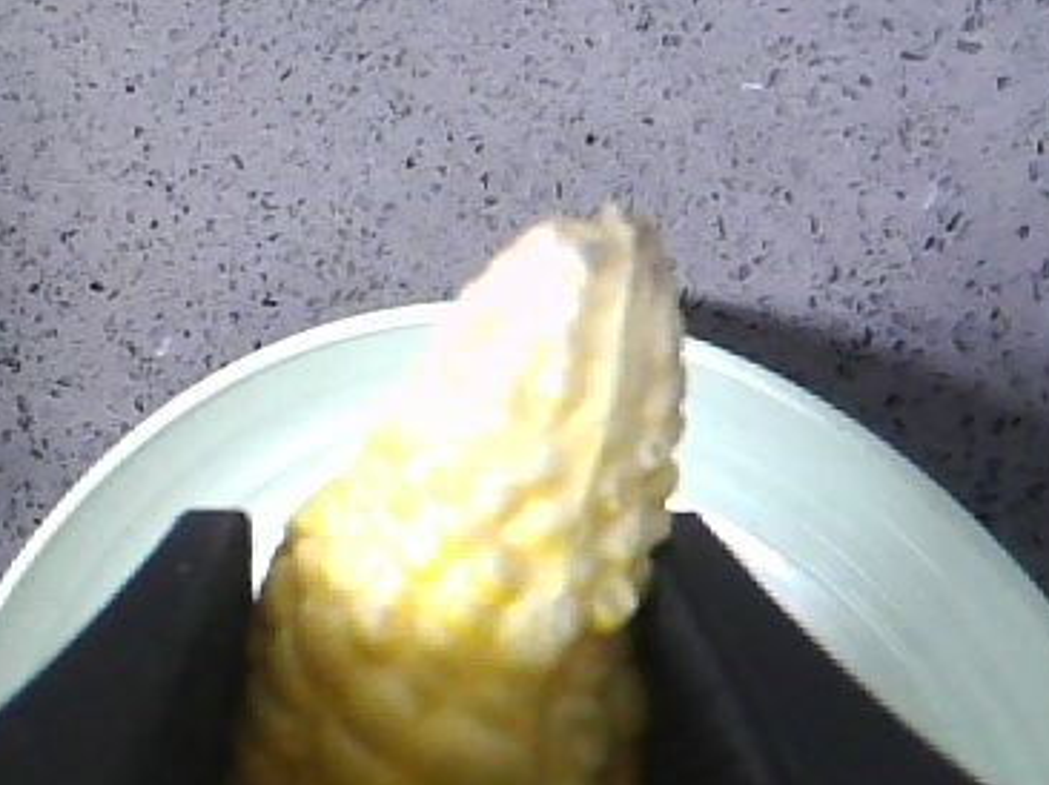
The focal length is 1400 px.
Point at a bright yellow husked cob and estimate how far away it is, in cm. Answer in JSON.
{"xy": [442, 709], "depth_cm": 10.1}
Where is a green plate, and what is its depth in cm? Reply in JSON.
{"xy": [858, 542], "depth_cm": 18.3}
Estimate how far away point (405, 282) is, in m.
0.249
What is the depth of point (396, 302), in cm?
24.9
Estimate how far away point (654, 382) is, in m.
0.109
